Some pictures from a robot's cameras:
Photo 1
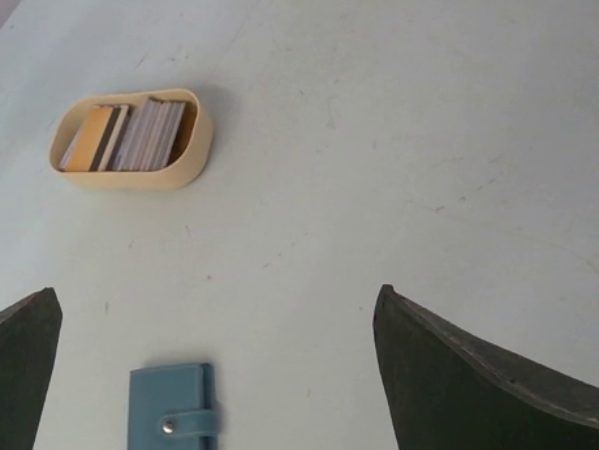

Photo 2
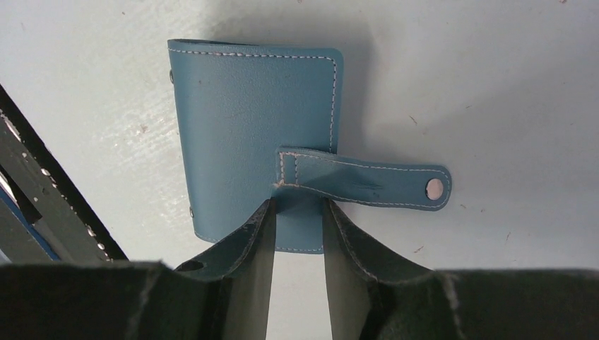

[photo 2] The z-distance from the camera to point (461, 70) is 0.122 m.
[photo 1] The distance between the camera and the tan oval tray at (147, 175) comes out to 0.550 m.
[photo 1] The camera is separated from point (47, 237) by 0.611 m.
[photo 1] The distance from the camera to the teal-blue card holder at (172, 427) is 0.452 m.
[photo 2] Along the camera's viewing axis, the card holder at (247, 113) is 0.129 m out.
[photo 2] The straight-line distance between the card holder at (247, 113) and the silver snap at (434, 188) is 0.086 m.
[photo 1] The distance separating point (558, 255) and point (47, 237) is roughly 0.506 m.
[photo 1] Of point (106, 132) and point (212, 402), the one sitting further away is point (106, 132).
